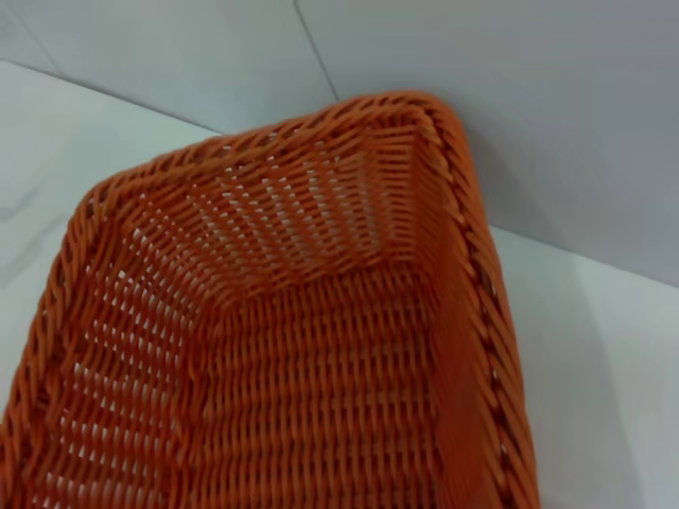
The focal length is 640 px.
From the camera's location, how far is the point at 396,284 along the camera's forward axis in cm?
37.8

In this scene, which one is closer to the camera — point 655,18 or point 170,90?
point 655,18

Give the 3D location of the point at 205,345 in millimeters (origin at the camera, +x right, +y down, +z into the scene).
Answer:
(-87, 55, 397)

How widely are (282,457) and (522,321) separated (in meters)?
0.14

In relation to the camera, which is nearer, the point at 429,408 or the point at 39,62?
the point at 429,408

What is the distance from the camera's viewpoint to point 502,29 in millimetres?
247

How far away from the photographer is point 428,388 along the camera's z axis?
33.2 cm

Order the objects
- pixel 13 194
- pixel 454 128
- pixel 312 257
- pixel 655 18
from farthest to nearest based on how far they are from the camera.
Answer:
1. pixel 13 194
2. pixel 312 257
3. pixel 454 128
4. pixel 655 18

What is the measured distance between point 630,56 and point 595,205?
0.306 feet

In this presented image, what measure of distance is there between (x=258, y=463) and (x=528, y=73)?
23.4 cm

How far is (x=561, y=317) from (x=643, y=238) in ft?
0.19

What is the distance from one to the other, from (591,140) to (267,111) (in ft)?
0.74

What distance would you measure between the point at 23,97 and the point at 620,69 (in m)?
0.60

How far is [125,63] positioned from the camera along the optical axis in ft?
1.65

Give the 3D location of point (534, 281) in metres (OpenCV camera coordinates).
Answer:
(0.102, 0.014, 0.352)

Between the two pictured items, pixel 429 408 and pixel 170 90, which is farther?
pixel 170 90

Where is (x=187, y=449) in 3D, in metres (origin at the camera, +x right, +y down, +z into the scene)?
(-0.088, 0.107, 0.357)

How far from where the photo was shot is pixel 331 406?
1.136 ft

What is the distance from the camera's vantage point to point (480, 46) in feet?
0.86

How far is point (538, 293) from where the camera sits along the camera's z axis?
1.136 ft

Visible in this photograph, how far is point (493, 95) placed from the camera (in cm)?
28.1

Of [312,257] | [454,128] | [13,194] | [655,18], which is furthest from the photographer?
[13,194]

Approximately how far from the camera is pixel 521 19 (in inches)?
9.42
